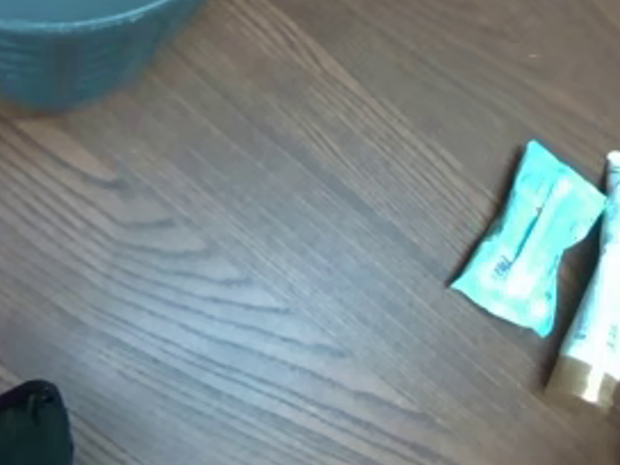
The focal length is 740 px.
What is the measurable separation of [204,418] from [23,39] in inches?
10.24

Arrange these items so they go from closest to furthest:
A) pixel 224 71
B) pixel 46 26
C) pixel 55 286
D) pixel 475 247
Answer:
1. pixel 46 26
2. pixel 55 286
3. pixel 224 71
4. pixel 475 247

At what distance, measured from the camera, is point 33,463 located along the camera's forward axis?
9.5 cm

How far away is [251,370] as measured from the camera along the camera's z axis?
489 mm

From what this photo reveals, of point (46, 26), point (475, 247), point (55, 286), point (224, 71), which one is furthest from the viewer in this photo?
point (475, 247)

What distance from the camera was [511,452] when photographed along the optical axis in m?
0.529

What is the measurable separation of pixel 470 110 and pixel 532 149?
2.20 inches

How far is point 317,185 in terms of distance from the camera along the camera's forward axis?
51.4 centimetres

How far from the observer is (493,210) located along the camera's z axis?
1.799 ft

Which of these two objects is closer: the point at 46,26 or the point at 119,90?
the point at 46,26

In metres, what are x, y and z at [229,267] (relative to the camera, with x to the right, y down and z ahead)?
(-0.049, 0.022, 0.493)

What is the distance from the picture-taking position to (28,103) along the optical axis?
1.518ft

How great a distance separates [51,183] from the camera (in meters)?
0.471

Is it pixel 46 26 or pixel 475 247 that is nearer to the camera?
pixel 46 26

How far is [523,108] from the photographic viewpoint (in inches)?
22.32

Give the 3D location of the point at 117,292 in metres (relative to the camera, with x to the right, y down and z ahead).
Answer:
(-0.112, 0.035, 0.475)

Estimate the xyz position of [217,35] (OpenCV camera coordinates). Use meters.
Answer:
(-0.061, -0.133, 0.507)

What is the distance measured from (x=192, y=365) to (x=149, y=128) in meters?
0.150

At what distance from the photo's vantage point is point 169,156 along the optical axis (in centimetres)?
49.0

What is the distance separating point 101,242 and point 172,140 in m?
0.076

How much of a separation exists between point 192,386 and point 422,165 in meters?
0.214

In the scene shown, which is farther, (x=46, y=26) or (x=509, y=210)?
(x=509, y=210)

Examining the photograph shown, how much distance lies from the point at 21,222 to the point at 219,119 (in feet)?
0.428
